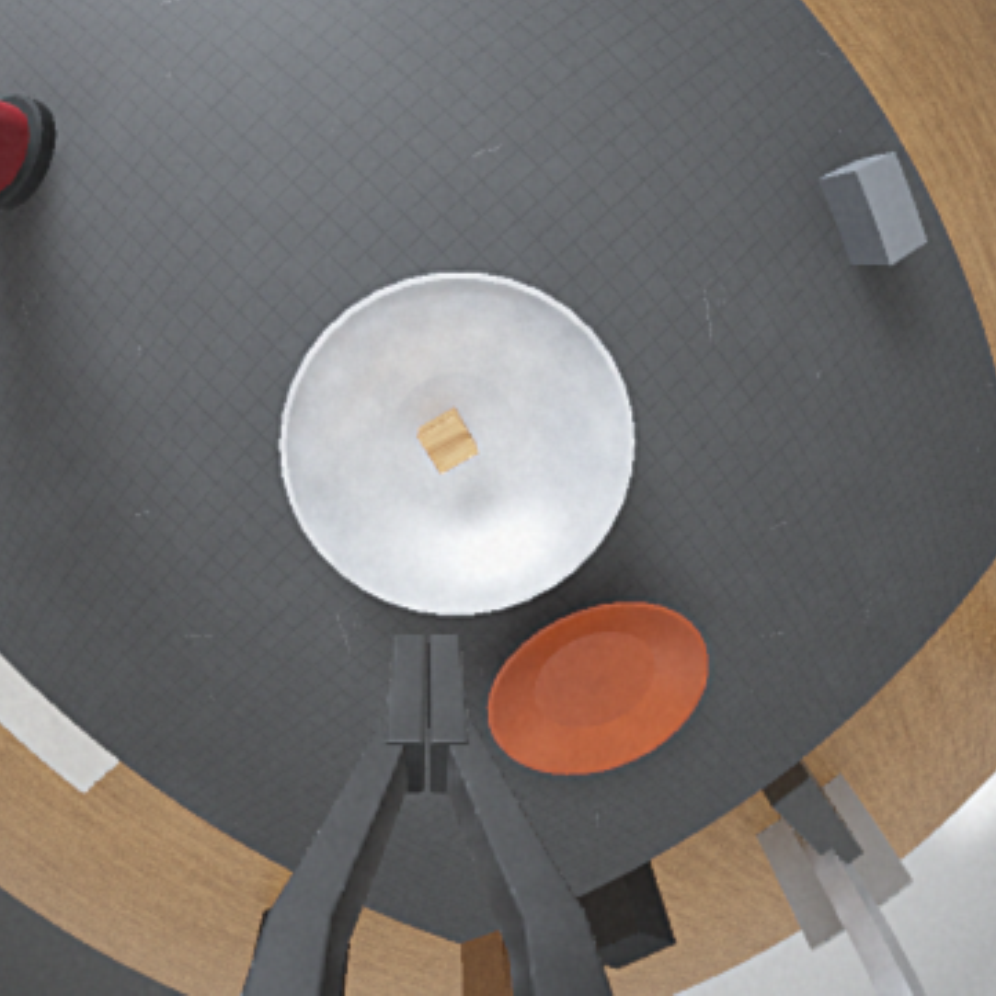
> How far forward is the bowl near (509, 404), measured from the fingertips along where the gripper points, in inches? Format: JSON
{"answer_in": 8.1}
> How far forward is the block near (873, 211), measured from the fingertips along where the gripper points, in inches? Format: JSON
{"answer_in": 6.6}
> How far forward is the plate near (597, 688), measured from the fingertips along where the gripper points, in inches? Format: JSON
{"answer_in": 8.0}
> How far forward is the block near (448, 440), measured from the fingertips along where the gripper points, in inches? Format: JSON
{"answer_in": 7.1}
> How far forward is the point at (180, 459), measured from the fingertips along where the gripper points, in inches? Format: JSON
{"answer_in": 8.3}
> How far forward is the point at (616, 484), measured from the fingertips along where the gripper points, in inches? Format: JSON
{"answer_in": 6.3}
> In a straight line, how far is the point at (453, 249) from the fingertips, in inches? Format: JSON
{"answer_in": 9.6}
